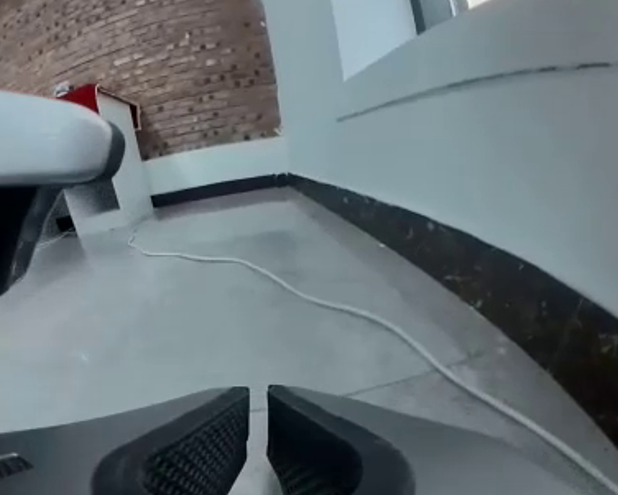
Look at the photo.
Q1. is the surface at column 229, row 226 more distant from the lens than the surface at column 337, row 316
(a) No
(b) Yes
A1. b

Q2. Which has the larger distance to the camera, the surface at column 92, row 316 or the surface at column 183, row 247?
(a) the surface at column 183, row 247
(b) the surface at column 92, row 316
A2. a

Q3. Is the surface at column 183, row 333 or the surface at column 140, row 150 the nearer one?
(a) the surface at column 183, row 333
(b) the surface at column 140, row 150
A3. a

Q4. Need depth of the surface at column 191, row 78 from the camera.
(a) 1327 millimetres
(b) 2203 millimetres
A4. a

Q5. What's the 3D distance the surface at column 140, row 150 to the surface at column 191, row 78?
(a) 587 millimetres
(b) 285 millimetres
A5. a

